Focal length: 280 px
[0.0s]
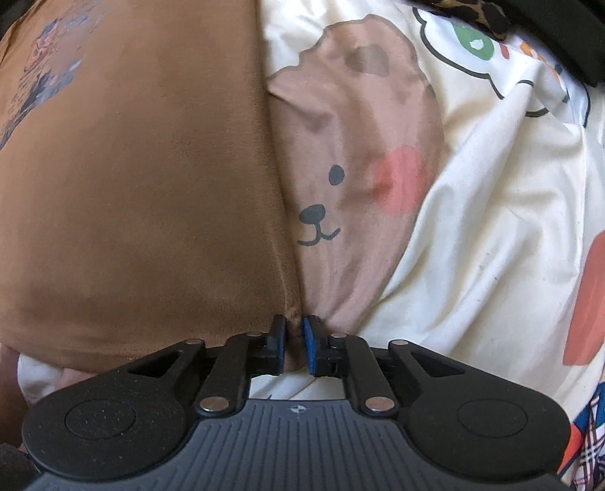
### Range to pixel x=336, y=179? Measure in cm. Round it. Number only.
15

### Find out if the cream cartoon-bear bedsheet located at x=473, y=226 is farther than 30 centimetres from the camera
No.

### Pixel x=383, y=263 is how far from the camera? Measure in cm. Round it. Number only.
14

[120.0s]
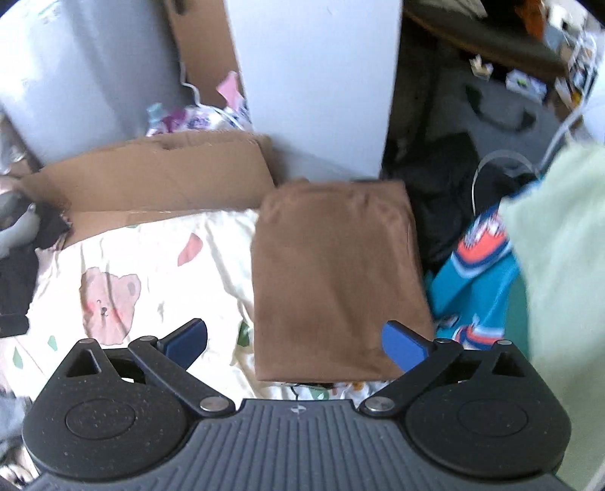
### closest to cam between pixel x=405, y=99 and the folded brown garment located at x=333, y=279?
folded brown garment located at x=333, y=279

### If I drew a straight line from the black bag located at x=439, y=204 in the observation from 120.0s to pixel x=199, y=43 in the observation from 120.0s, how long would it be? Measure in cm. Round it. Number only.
72

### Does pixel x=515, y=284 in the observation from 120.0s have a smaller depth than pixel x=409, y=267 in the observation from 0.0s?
No.

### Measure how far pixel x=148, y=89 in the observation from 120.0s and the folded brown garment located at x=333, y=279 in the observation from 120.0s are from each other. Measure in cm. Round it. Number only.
65

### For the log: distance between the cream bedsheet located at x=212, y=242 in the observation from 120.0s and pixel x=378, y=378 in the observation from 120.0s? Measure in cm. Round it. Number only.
43

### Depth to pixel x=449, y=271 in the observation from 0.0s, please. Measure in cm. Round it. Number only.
13

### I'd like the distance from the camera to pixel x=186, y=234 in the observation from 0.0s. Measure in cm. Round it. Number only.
13

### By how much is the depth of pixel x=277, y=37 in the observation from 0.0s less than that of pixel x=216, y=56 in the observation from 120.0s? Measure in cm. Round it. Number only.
42

